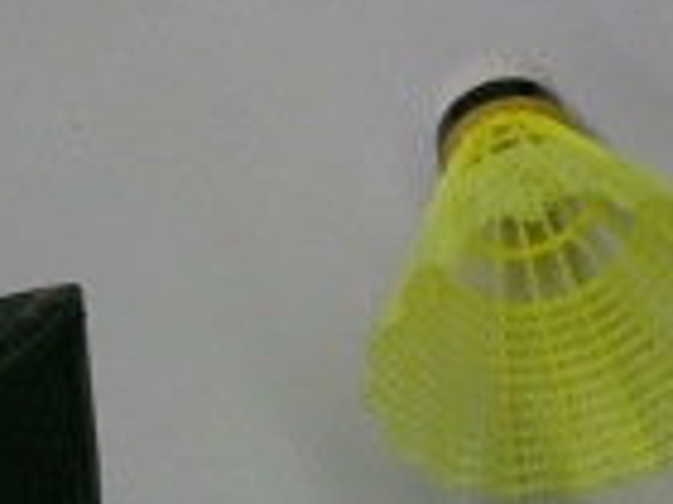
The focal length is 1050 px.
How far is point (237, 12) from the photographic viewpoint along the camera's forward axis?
0.254 metres

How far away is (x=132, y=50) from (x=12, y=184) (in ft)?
0.138

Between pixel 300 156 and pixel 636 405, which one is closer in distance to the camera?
pixel 636 405

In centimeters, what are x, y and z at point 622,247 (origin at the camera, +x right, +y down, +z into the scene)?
(5.3, -0.1, 18.7)

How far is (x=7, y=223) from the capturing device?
236 mm

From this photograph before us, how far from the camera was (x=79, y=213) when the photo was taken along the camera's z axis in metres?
0.233

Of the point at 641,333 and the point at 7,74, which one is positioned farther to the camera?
the point at 7,74

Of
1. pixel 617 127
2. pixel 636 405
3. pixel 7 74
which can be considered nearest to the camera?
pixel 636 405

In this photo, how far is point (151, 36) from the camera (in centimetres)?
25.6

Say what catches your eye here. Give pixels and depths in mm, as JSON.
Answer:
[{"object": "skirt", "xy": [574, 324], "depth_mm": 188}]

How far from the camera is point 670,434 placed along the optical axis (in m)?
0.173

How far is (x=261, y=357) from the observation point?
7.98 inches

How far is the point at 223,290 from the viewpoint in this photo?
21.3 centimetres

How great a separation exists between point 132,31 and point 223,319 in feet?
0.283

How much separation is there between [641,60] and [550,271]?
0.057 meters

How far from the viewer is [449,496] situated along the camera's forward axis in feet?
0.586

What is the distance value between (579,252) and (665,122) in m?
0.037

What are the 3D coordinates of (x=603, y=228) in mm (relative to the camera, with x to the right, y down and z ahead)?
(50, -4, 191)
